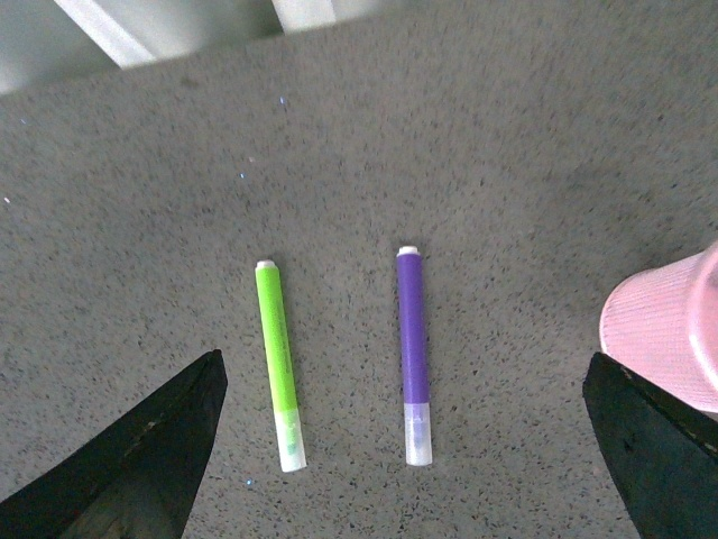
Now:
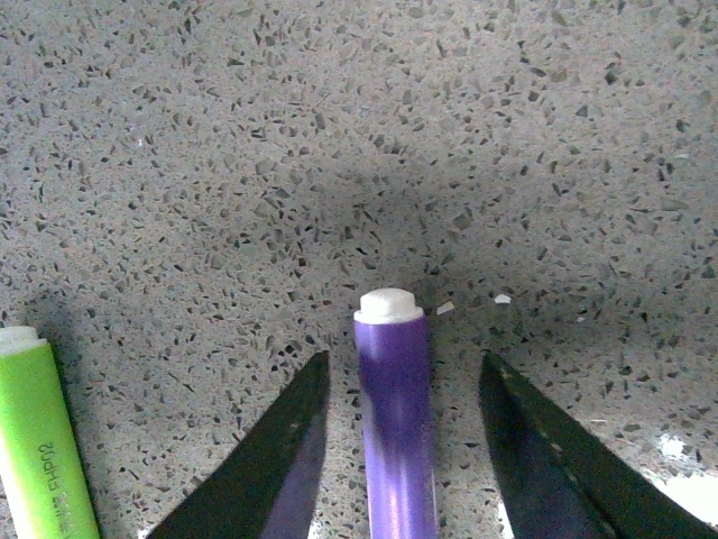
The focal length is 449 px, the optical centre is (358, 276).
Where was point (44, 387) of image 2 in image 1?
[278, 281]
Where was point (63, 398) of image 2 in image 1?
[280, 290]
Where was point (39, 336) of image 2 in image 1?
[274, 265]
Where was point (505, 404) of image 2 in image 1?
on the gripper
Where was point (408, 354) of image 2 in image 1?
[416, 262]
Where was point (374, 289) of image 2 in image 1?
[404, 246]
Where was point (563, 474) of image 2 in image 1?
on the gripper
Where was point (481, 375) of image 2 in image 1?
on the gripper
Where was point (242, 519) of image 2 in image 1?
on the gripper
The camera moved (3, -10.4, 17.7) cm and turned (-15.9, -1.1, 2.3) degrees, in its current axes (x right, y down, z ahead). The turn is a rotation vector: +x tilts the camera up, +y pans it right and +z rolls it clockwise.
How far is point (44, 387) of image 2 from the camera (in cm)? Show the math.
Same point in image 1: (278, 281)
Lens distortion: small
Without the rotation = (278, 281) rotated by (15.9, 1.1, -2.3) degrees = (282, 157)
Shift in x = 282 - 44 = 238 px
Pixels from centre = 282 - 358 = -76 px
Depth = (focal length * move right - pixels from centre * move ahead) / shift = (449 * 3 - (-76) * 17.7) / 238 = (1347 - (-1345.2)) / 238 = 2692.2 / 238 = 11.3 cm
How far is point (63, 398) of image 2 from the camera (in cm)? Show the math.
Same point in image 1: (280, 290)
Lens distortion: small
Without the rotation = (280, 290) rotated by (15.9, 1.1, -2.3) degrees = (285, 166)
Shift in y = 166 - 398 = -232 px
Pixels from centre = 166 - 276 = -110 px
Depth = (focal length * move down - pixels from centre * move ahead) / shift = (449 * (-10.4) - (-110) * 17.7) / (-232) = (-4669.6 - (-1947)) / (-232) = -2722.6 / (-232) = 11.7 cm
